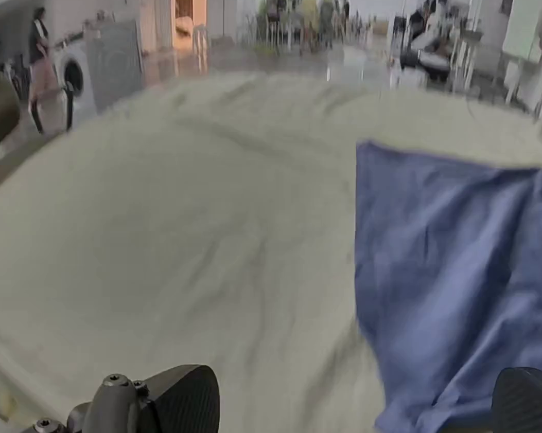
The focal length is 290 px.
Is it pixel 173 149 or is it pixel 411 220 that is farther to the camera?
pixel 173 149

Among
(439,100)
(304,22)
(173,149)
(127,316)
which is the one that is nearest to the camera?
(127,316)

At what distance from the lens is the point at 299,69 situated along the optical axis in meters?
3.783

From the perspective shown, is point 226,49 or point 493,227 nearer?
point 493,227

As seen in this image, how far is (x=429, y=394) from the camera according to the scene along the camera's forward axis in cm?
16.8

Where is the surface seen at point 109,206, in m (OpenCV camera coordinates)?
(-0.254, -0.017, 0.424)

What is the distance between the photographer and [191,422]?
8.0cm

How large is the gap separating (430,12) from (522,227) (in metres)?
4.246

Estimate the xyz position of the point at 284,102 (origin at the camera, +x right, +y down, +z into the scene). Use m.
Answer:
(0.024, -0.293, 0.727)

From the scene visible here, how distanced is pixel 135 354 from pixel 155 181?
0.958 ft

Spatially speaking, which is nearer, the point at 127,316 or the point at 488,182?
the point at 127,316

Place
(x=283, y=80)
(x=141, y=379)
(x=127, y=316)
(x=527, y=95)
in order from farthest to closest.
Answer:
(x=527, y=95)
(x=283, y=80)
(x=127, y=316)
(x=141, y=379)

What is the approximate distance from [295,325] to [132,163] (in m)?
0.442

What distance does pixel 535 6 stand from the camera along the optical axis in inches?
77.19

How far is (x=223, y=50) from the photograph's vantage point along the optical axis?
5537 millimetres

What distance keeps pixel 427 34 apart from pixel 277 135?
3960 millimetres

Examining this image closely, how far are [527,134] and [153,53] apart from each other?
301.94 inches

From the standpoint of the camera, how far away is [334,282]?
280mm

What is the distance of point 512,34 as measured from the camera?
2.610 metres

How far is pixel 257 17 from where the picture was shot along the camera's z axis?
5.815 metres

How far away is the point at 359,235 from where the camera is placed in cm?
32.2

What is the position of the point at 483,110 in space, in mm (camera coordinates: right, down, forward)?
(691, -384, 767)

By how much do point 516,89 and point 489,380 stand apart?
4.868 meters
